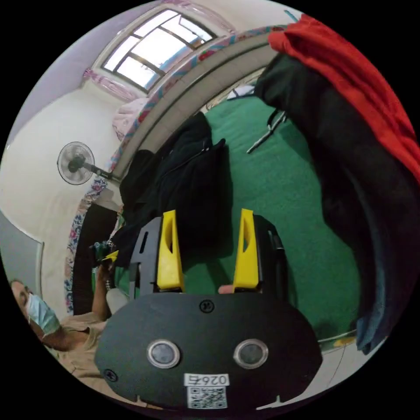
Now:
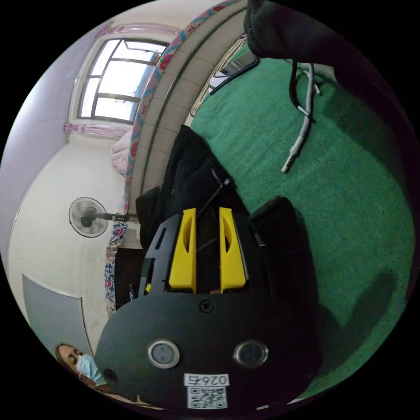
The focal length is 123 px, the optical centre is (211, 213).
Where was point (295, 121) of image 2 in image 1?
[263, 131]
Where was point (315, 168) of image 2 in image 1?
[261, 152]
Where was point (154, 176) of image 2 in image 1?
[150, 145]
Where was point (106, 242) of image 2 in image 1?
[83, 194]
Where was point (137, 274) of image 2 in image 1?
[102, 233]
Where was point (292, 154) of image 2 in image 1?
[254, 145]
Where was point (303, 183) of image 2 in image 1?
[254, 157]
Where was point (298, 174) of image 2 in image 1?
[253, 154]
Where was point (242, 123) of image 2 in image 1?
[238, 126]
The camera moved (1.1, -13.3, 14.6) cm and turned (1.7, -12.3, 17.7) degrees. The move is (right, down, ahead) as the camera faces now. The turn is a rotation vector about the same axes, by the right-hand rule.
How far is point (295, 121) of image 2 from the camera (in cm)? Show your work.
In image 1: (263, 131)
Lens distortion: too large to triangulate
Depth by eye ≈ 11.9 cm
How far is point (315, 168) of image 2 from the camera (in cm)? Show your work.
In image 1: (261, 152)
Lens distortion: too large to triangulate
Depth by eye ≈ 10.5 cm
